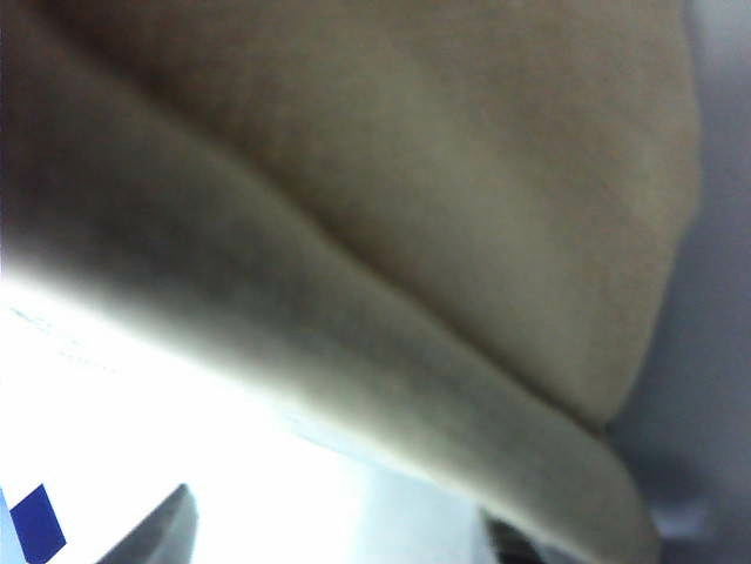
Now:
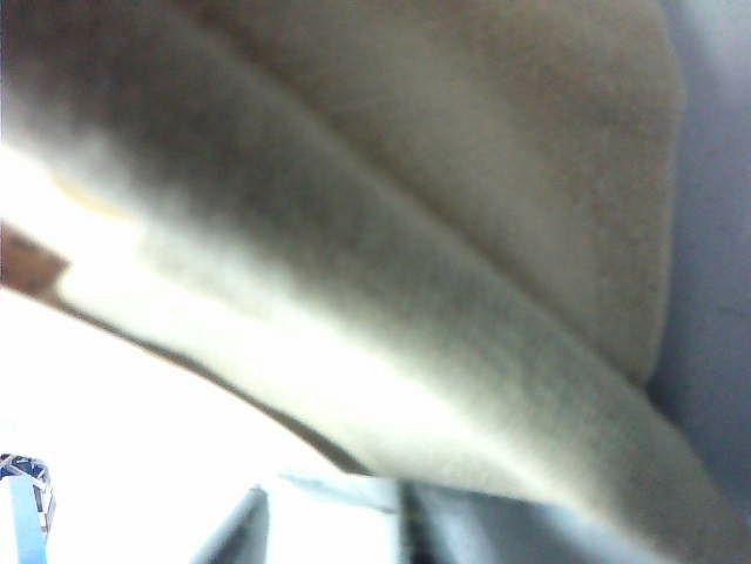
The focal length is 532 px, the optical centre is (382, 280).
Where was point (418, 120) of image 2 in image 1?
out of view
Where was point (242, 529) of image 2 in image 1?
moved
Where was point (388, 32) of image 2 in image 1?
out of view
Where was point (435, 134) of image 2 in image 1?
out of view
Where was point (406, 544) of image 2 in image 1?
moved
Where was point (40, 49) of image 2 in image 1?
out of view
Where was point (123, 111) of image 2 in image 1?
out of view
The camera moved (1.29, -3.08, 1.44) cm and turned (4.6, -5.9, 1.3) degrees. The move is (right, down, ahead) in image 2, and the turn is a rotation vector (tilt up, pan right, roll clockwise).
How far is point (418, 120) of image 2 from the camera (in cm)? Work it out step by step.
In image 1: out of view, so can't triangulate
Depth by eye ≈ 9.7 cm
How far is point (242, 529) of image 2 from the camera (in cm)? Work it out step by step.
In image 1: it moved, so can't triangulate
Depth by eye ≈ 8.3 cm
